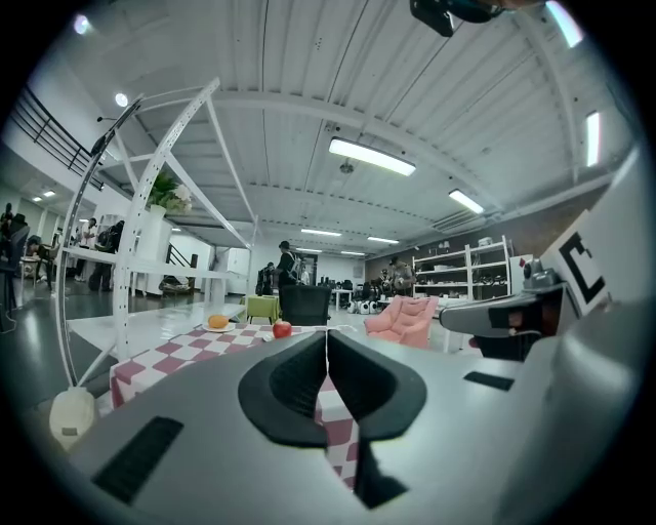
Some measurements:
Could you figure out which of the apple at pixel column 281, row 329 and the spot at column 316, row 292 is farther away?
the spot at column 316, row 292
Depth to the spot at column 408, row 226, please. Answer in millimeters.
4374 millimeters
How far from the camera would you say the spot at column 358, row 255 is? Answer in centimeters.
590.3 centimeters
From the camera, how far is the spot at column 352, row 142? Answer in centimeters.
145.8 centimeters
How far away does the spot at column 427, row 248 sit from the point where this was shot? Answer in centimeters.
466.0 centimeters
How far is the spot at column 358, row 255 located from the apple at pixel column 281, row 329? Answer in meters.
5.524 meters
